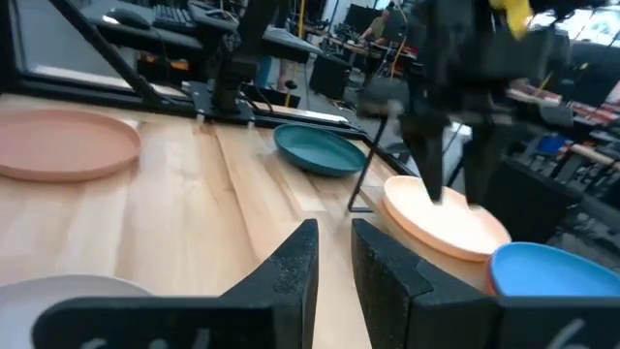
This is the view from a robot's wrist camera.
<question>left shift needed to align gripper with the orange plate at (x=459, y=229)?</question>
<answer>Nope</answer>
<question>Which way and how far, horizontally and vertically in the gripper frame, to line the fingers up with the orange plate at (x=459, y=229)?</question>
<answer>It's 8.1 inches to the right and 6.8 inches down in the gripper's frame.</answer>
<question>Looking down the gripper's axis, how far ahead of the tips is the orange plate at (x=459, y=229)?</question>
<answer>About 11.8 inches, forward only.</answer>
